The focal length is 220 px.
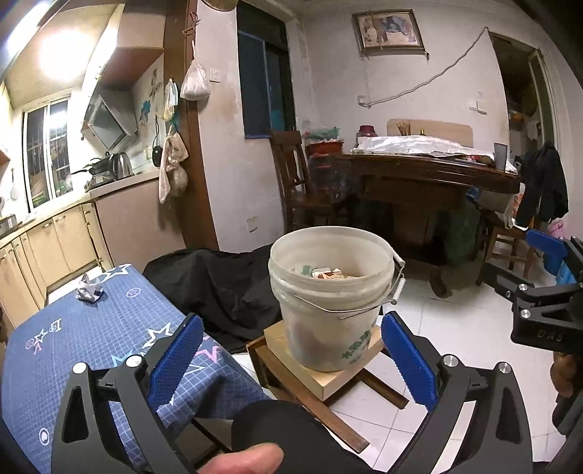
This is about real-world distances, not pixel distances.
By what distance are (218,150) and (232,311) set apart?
87.2cm

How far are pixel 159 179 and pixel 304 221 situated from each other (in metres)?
1.200

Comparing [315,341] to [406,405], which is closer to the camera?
[315,341]

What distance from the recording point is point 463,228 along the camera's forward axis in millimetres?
1134

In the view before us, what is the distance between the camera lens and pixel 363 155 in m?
0.766

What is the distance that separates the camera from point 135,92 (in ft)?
3.893

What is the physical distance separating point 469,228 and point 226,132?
1.648 metres

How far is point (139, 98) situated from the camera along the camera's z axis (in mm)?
1189

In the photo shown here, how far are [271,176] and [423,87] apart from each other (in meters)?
1.516

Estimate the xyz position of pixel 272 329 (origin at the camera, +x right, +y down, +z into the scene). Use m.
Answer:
(-0.050, 0.228, 0.596)

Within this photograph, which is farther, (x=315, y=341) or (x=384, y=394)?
(x=384, y=394)

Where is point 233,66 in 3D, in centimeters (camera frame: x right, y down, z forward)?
(-36.6, -114.7, 104.1)

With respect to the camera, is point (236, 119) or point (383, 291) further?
point (236, 119)

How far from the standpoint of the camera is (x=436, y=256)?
110.7 cm

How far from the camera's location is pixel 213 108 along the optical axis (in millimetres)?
1027

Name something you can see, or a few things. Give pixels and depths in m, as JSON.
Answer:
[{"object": "stool", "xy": [323, 384], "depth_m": 0.421}]

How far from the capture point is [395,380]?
65.8cm

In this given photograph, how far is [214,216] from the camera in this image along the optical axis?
3.957 feet
